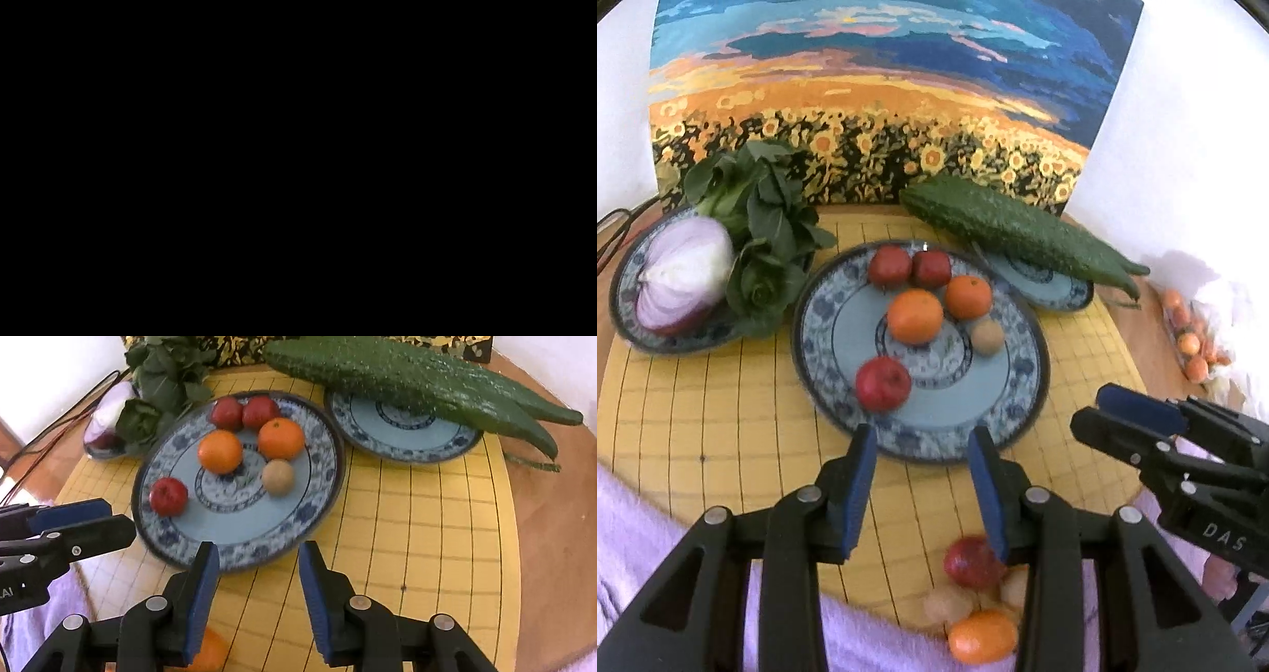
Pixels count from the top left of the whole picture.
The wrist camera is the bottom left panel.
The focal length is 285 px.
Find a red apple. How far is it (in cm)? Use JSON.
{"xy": [168, 495], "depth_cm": 19.9}
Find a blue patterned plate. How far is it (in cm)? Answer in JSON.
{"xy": [306, 508], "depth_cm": 18.7}
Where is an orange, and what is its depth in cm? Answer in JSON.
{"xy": [209, 651], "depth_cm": 13.4}
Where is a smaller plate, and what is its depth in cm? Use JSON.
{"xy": [404, 434], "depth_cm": 20.8}
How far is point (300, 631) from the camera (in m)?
0.15
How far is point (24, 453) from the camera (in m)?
0.42
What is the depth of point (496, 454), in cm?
17.4
